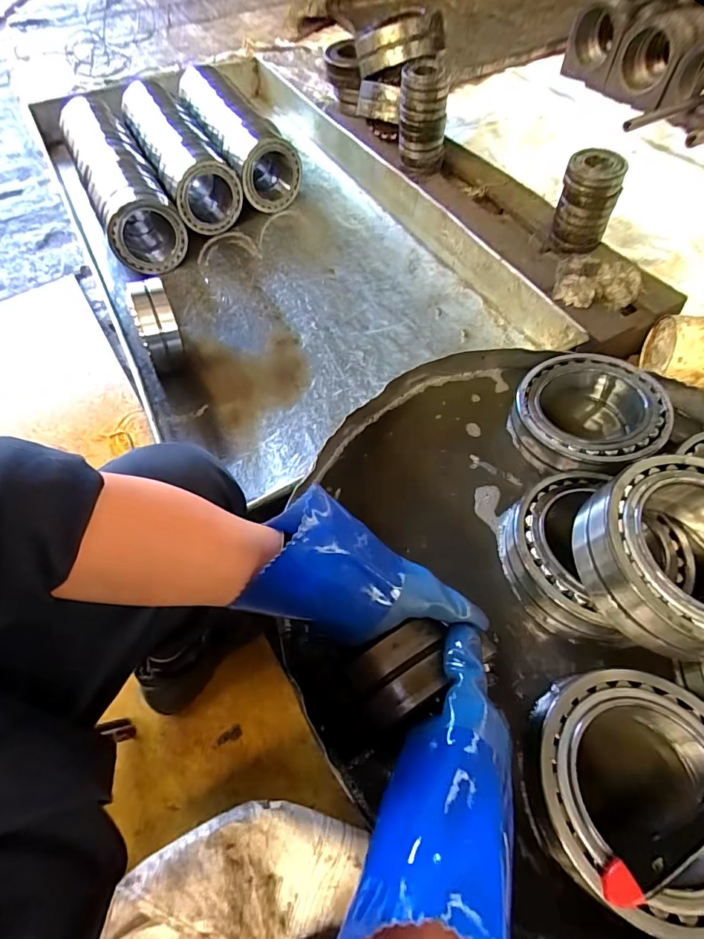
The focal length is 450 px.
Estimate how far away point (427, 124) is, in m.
1.069
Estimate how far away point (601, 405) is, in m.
0.504
